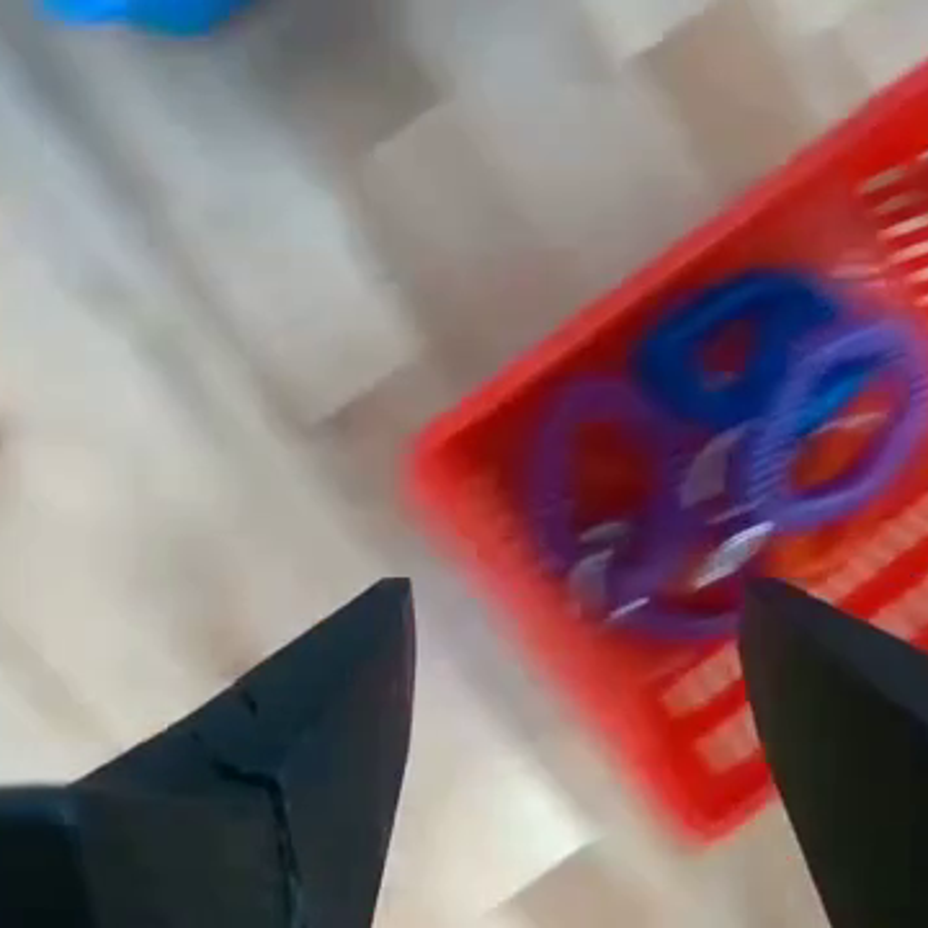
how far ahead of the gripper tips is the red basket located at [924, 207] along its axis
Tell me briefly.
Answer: Looks like 0.124 metres.
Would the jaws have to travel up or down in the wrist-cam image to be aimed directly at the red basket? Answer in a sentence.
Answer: Move up in the image.
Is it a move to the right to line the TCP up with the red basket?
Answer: yes
